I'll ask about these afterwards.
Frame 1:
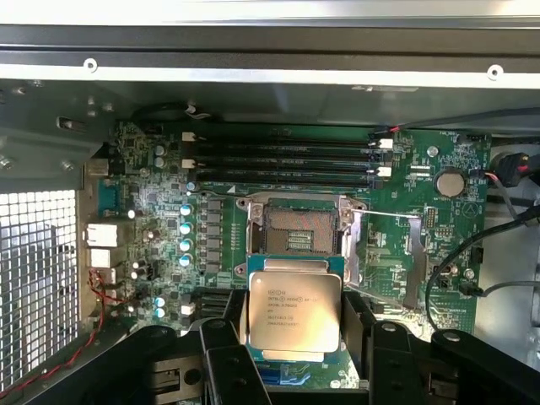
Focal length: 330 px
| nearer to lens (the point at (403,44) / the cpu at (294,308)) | point at (403,44) |
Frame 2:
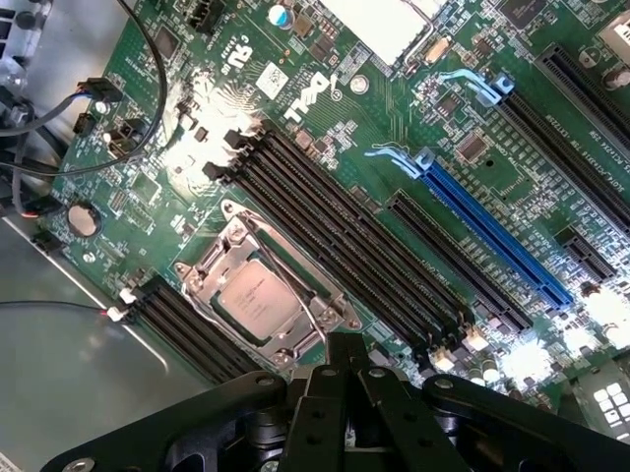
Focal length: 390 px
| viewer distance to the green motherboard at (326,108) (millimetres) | 182 |
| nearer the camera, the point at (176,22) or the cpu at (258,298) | point at (176,22) |
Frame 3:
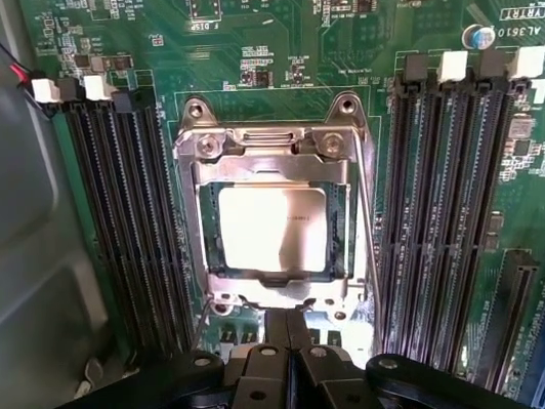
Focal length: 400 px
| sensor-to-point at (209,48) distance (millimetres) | 145 |
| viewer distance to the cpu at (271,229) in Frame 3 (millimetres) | 164 |
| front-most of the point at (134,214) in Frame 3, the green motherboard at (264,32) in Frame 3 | green motherboard at (264,32) in Frame 3 |
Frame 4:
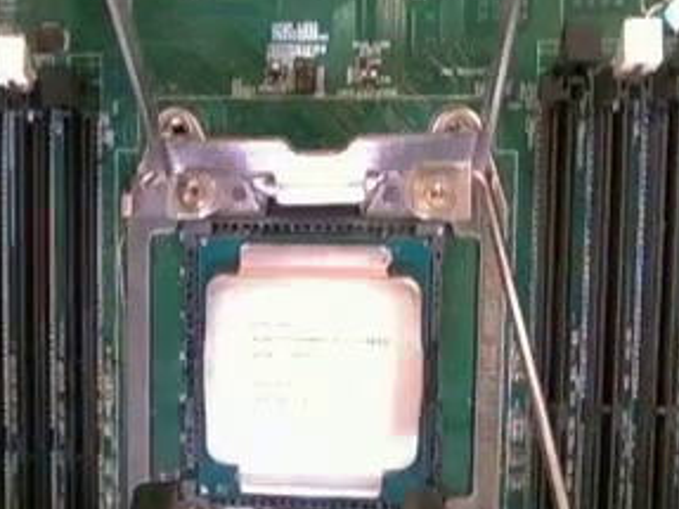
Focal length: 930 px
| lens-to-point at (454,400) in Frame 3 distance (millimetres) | 88 |
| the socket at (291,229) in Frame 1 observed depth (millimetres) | 266 |
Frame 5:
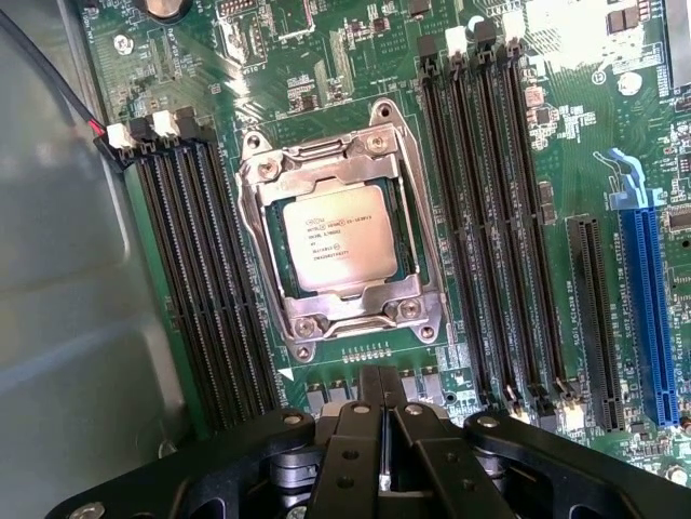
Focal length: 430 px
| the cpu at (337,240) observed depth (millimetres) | 177 |
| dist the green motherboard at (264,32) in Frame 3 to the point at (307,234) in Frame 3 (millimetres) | 77 |
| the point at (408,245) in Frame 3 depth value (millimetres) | 164 |
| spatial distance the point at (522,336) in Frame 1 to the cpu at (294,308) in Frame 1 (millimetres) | 255 |
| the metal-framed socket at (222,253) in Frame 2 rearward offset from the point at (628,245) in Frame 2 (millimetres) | 54 |
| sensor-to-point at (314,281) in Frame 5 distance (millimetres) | 182 |
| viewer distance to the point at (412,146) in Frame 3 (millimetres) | 148 |
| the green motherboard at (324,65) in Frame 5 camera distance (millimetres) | 175 |
